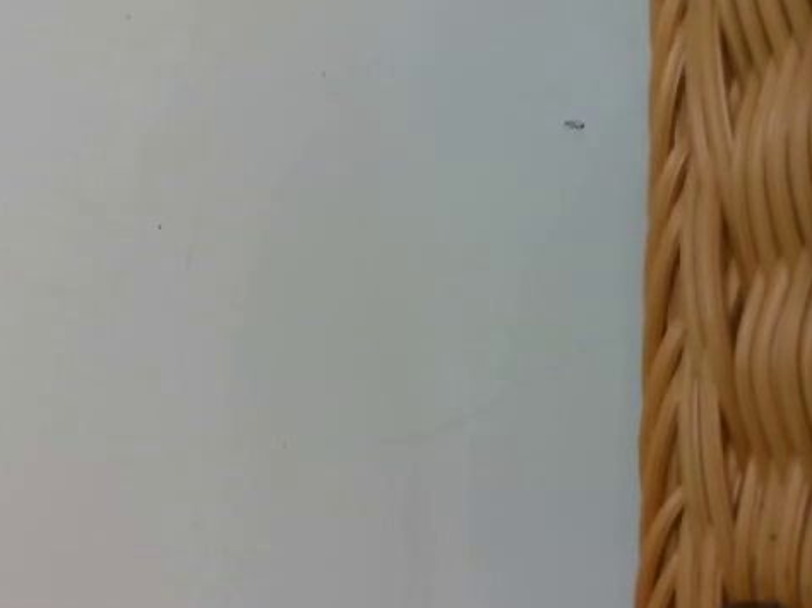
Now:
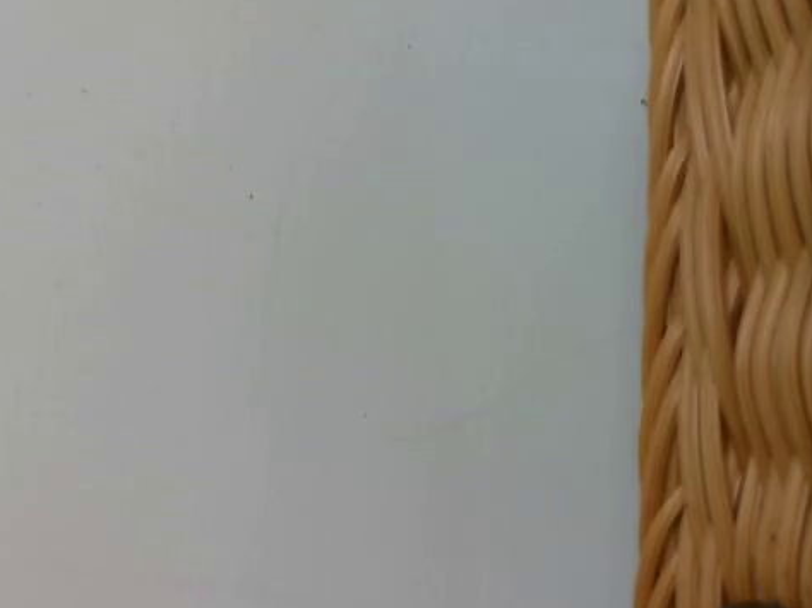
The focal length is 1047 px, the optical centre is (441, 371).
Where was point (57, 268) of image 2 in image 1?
out of view
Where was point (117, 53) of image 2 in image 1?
[13, 92]
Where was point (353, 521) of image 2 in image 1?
[267, 560]
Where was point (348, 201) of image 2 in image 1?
[258, 235]
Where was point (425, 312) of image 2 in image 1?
[341, 345]
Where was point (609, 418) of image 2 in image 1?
[534, 447]
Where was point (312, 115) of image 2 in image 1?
[219, 150]
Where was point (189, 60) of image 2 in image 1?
[89, 97]
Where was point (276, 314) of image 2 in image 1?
[183, 351]
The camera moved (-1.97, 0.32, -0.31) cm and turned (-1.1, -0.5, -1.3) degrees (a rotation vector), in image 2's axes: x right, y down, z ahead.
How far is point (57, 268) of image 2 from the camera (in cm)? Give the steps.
In image 1: out of view, so can't triangulate
Depth by eye ≈ 24.1 cm
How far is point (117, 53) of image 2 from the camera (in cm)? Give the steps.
In image 1: (13, 92)
Lens distortion: small
Without the rotation = (13, 92) rotated by (1.1, 0.5, 1.3) degrees = (28, 62)
Disparity in x = 28 - 117 = -89 px
Pixels from centre = 28 - 441 = -413 px
Depth = (focal length × move right - pixels from centre × move ahead) / disparity = (1047 × (-1.97) - (-413) × (-0.31)) / (-89) = (-2062.59 - 128.03) / (-89) = -2190.62 / (-89) = 24.6 cm
